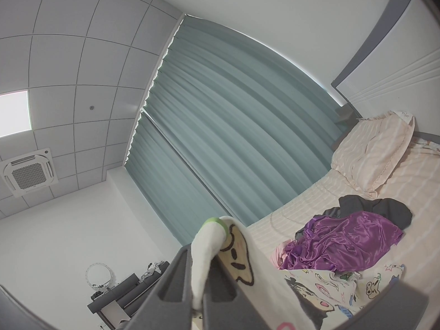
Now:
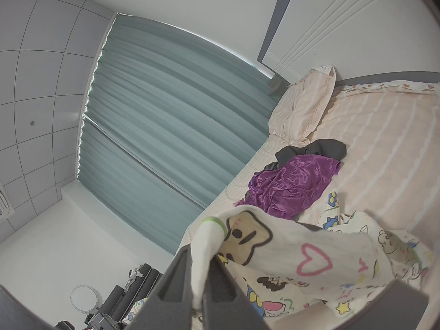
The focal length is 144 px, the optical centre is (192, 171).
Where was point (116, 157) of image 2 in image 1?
[166, 155]
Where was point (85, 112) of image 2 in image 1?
[144, 106]
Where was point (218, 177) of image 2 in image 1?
[265, 200]
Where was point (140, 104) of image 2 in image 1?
[200, 108]
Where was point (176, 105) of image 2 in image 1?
[236, 117]
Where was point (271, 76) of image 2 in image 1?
[342, 104]
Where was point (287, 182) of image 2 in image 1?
[347, 237]
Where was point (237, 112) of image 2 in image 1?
[300, 135]
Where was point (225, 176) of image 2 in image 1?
[273, 202]
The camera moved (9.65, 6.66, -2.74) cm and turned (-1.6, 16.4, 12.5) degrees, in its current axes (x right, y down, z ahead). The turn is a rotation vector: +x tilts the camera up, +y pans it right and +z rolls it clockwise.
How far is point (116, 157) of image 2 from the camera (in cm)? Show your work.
Match in image 1: (166, 155)
Lens distortion: too large to triangulate
Depth ≈ 216.8 cm
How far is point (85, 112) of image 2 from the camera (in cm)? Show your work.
Match in image 1: (144, 106)
Lens distortion: too large to triangulate
Depth ≈ 203.1 cm
